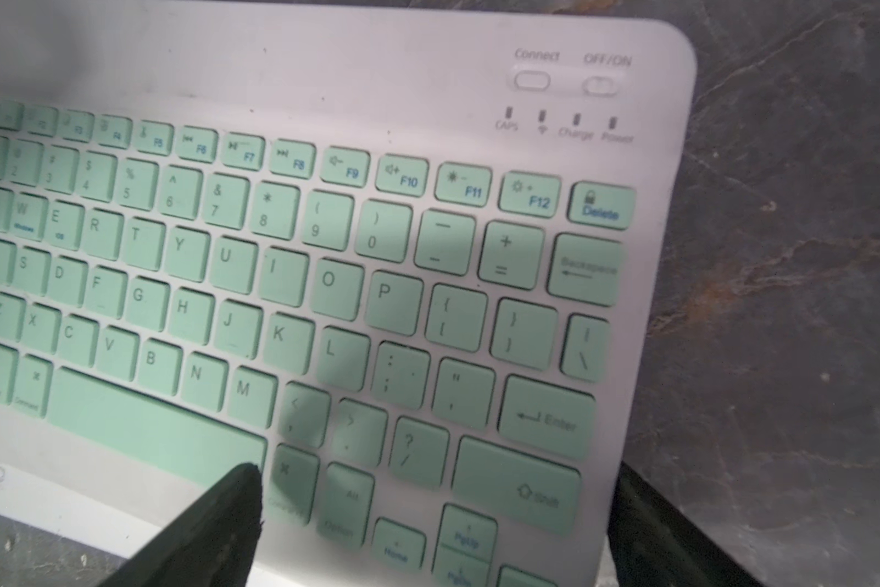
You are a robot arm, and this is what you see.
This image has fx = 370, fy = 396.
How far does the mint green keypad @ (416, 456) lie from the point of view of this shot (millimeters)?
102
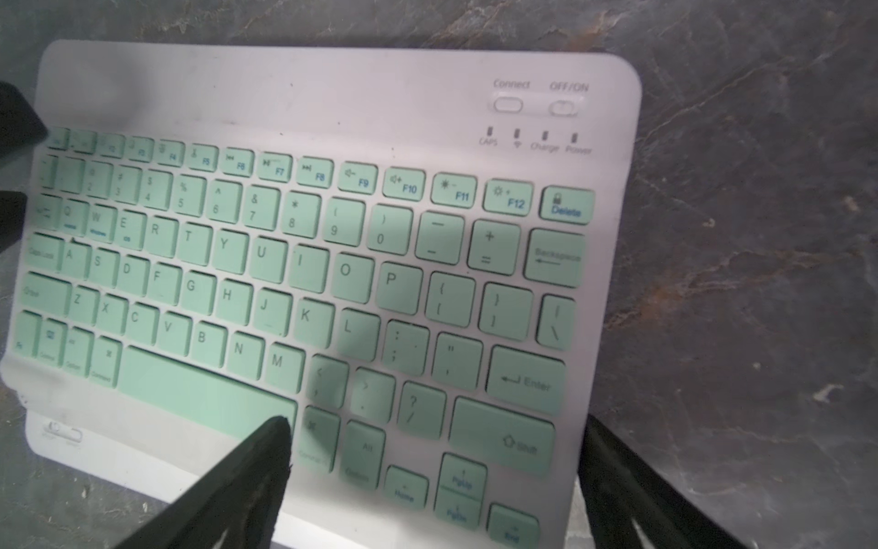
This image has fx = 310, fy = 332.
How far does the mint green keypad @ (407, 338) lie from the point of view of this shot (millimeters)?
99
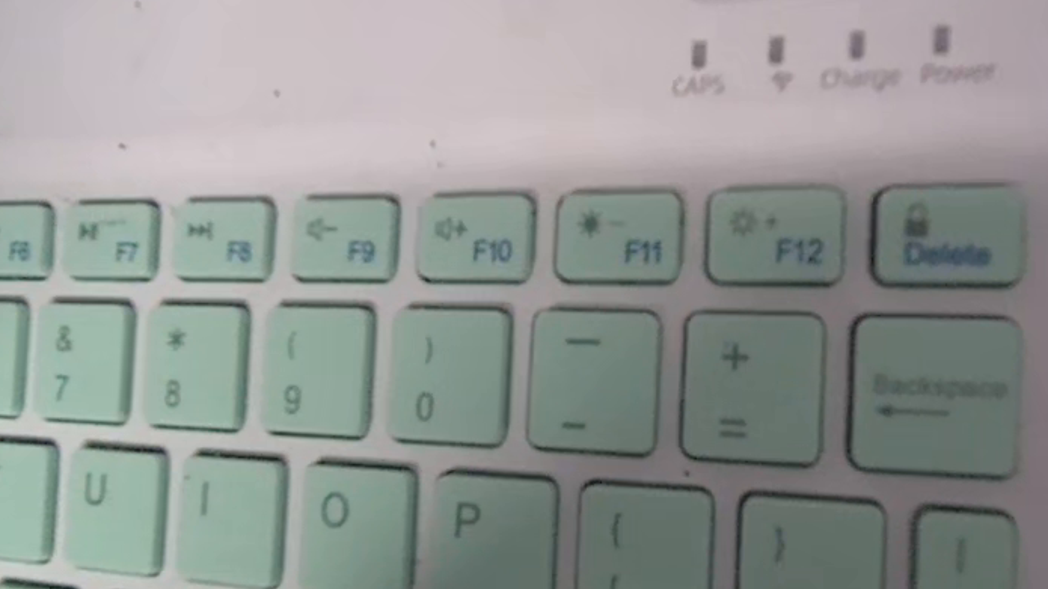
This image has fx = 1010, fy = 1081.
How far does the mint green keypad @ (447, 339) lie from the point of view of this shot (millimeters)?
111
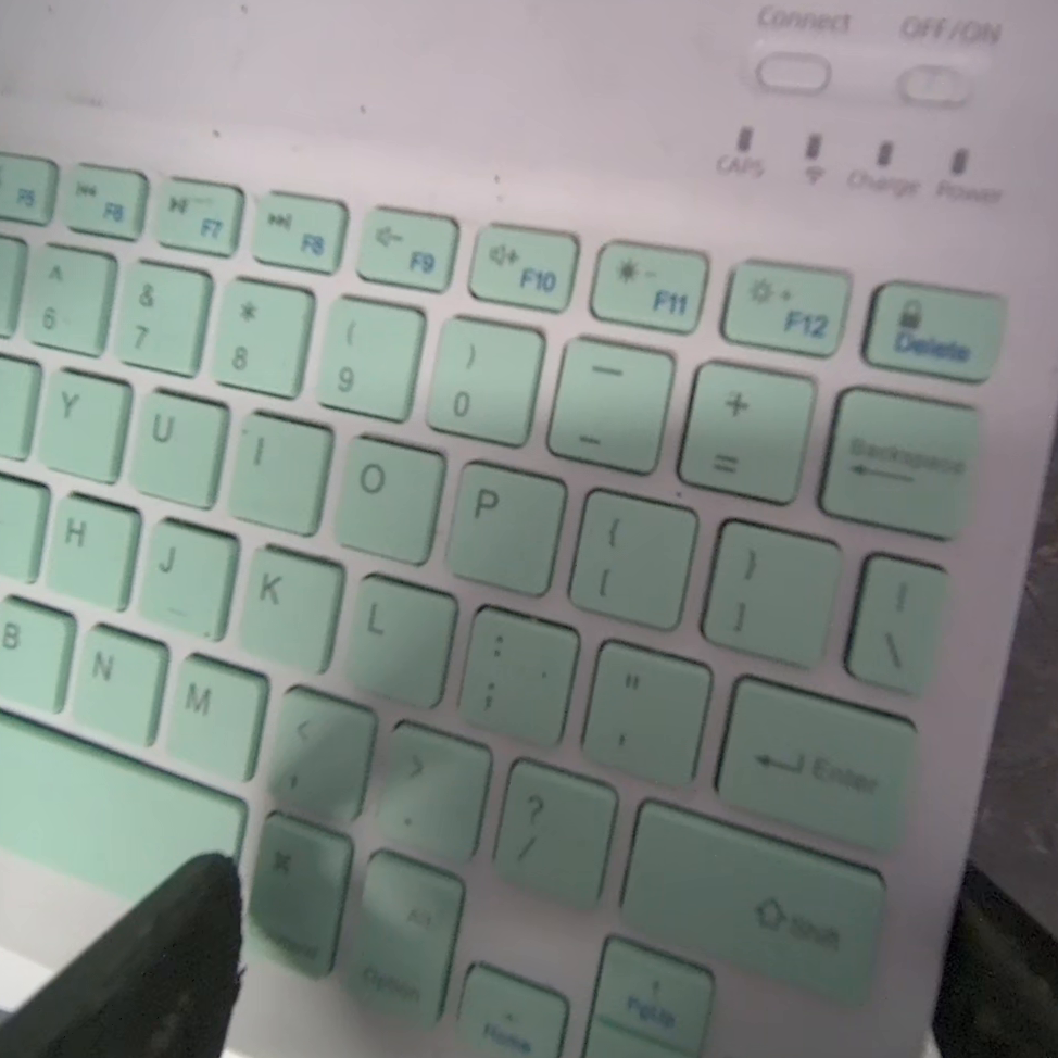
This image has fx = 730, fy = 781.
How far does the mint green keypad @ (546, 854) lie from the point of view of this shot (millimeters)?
95
